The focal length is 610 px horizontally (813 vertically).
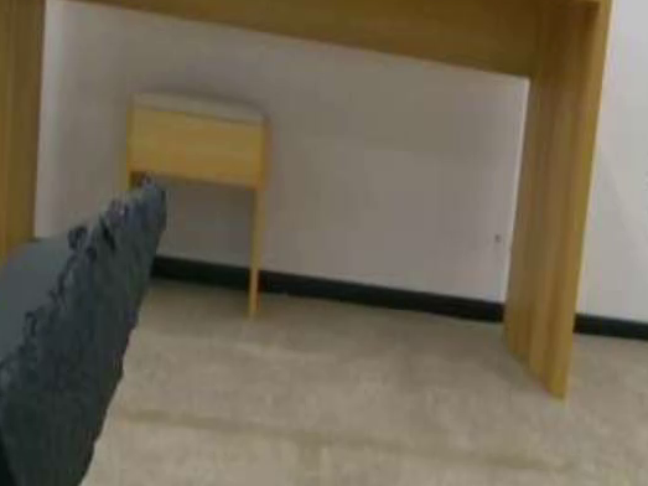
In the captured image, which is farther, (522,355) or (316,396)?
(522,355)

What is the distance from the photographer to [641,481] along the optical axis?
105.6 cm

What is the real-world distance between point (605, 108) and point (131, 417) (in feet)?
4.71

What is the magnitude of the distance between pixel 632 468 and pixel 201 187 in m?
1.21

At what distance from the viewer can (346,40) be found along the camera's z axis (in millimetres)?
1607

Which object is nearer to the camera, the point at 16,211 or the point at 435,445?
the point at 435,445

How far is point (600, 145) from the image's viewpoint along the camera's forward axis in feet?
5.69

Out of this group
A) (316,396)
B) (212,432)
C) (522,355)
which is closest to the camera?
(212,432)

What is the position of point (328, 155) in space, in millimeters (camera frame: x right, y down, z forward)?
(19, -193, 1758)

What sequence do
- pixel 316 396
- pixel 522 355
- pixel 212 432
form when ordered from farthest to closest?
pixel 522 355
pixel 316 396
pixel 212 432

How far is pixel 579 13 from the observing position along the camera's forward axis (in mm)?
1340

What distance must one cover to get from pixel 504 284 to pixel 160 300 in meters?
0.99

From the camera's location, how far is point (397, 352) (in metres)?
1.47

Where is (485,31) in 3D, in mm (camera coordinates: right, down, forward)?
(443, -434, 1599)

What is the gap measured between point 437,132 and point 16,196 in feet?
3.72

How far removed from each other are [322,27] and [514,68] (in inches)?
21.19

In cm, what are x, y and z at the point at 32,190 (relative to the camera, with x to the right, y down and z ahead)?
(-77.1, -10.8, 165.5)

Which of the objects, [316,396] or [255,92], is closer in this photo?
[316,396]

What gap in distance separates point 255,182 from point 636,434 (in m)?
0.96

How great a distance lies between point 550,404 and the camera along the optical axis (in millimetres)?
1313

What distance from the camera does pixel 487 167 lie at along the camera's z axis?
1762 millimetres

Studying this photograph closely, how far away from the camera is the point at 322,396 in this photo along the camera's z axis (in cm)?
122.2

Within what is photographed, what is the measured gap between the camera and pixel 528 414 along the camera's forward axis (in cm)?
124.8
